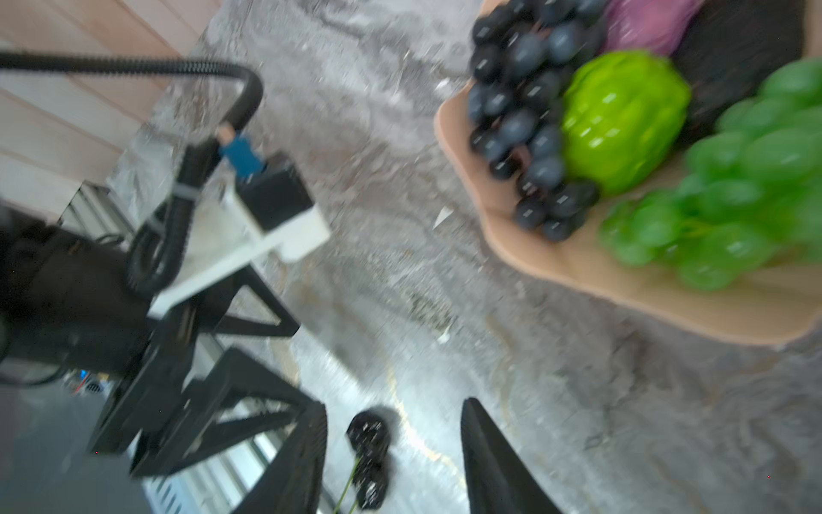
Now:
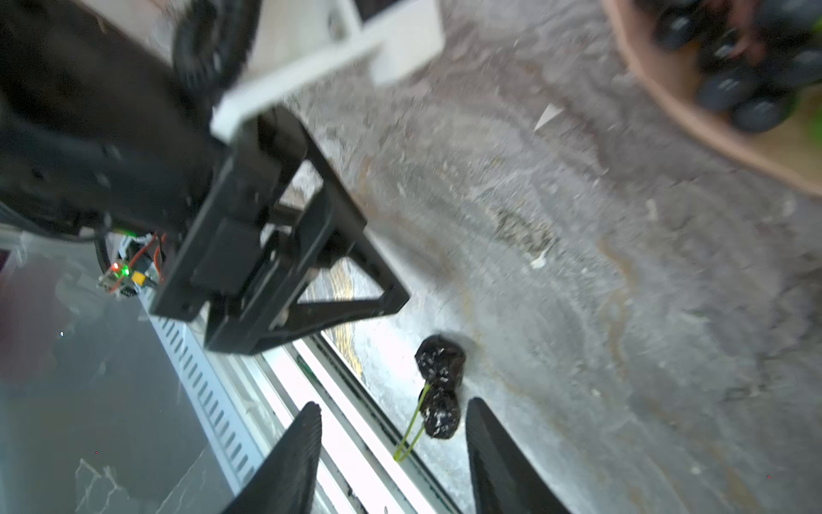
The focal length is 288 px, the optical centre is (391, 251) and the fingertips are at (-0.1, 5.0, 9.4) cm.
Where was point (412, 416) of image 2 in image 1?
[345, 487]
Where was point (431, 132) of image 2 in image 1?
[358, 230]
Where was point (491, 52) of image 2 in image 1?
[400, 166]
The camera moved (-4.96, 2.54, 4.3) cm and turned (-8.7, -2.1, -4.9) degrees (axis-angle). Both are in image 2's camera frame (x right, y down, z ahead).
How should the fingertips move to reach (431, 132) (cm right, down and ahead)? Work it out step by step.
Same point in image 1: (358, 230)
Lens distortion: small
Corrected for the turn = (358, 230) rotated by (8.7, 2.1, 4.9) degrees = (372, 183)
Disparity in x = 372 - 431 = -59 px
Pixels from centre = 372 - 391 = -19 px
Depth = (focal length × move right - pixels from centre × move ahead) / disparity = (288 × (-4.96) - (-19) × 4.3) / (-59) = (-1428.48 - (-81.7)) / (-59) = -1346.78 / (-59) = 22.8 cm
Right of the camera ≈ 3.2 cm
Down from the camera ≈ -8.9 cm
From the fingertips = (right, down, depth) - fingertips = (3.2, -8.9, 22.8) - (-0.1, 5.0, 9.4) = (3.3, -13.9, 13.4) cm
Between the fingers? no
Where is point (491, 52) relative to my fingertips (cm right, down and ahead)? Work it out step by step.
Same point in image 1: (400, 166)
Lens distortion: small
Corrected for the turn = (400, 166) rotated by (8.7, 2.1, 4.9) degrees = (421, 117)
Disparity in x = 421 - 491 = -70 px
Pixels from centre = 421 - 391 = 30 px
Depth = (focal length × move right - pixels from centre × move ahead) / disparity = (288 × (-4.96) - 30 × 4.3) / (-70) = (-1428.48 - 129) / (-70) = -1557.48 / (-70) = 22.2 cm
Right of the camera ≈ 7.8 cm
Down from the camera ≈ -14.4 cm
From the fingertips = (right, down, depth) - fingertips = (7.8, -14.4, 22.2) - (-0.1, 5.0, 9.4) = (7.9, -19.4, 12.8) cm
Between the fingers? no
